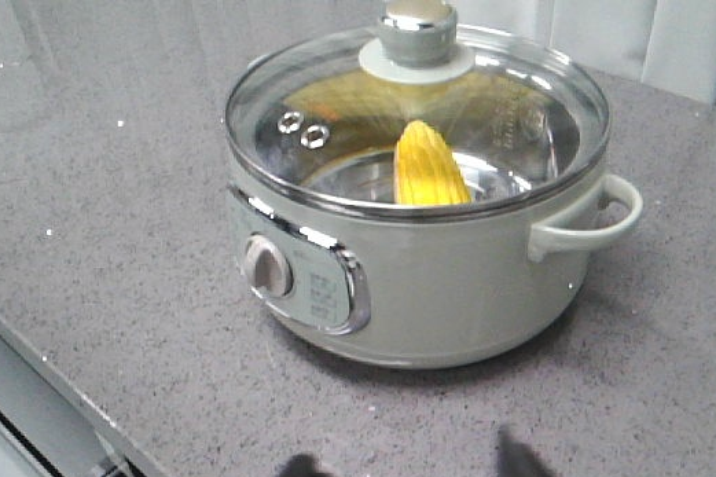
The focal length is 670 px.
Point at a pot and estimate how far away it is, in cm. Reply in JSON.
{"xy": [384, 282], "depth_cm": 36.7}
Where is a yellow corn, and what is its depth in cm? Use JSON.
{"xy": [426, 171], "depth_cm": 44.8}
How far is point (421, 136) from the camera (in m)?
0.476
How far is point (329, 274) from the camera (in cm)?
36.6
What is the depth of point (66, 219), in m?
0.571
